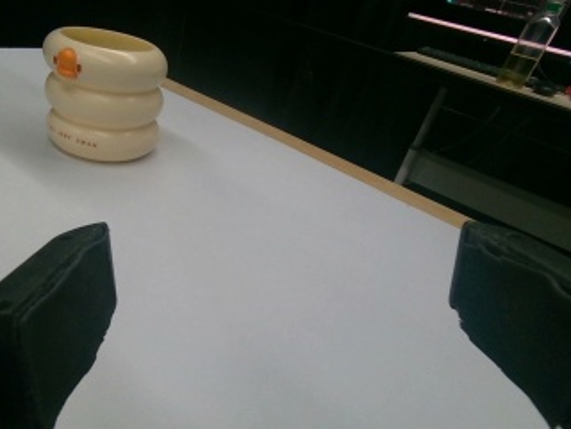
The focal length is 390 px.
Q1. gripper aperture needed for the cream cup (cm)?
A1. 9.8

